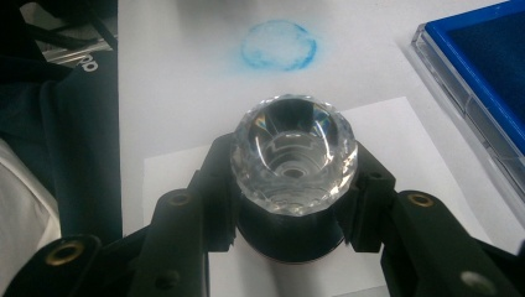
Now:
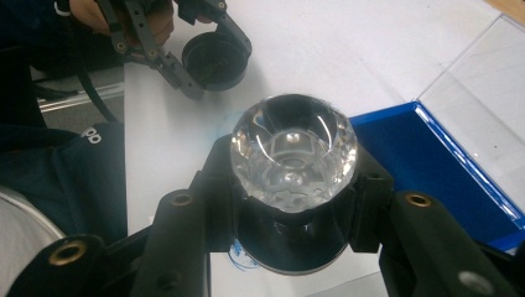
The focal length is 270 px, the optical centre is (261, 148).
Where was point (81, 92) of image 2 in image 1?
[100, 39]
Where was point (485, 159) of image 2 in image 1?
out of view
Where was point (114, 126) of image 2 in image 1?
[111, 52]
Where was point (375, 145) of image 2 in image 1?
[496, 58]
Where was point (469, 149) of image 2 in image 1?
out of view
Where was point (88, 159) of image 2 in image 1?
[80, 92]
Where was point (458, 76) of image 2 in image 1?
out of view
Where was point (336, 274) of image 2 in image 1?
hidden
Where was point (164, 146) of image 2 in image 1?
[169, 69]
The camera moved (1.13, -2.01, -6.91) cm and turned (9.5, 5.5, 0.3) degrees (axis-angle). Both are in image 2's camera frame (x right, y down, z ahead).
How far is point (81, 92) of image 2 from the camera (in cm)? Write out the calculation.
Match in image 1: (100, 39)
Lens distortion: small
Without the rotation = (100, 39) rotated by (-9.5, -5.5, -0.3) degrees = (72, 84)
Parallax in x = 72 - 81 = -9 px, too small to triangulate
Depth: about 122.4 cm
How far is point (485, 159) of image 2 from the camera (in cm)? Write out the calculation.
Match in image 1: out of view, so can't triangulate
Depth: about 23.0 cm
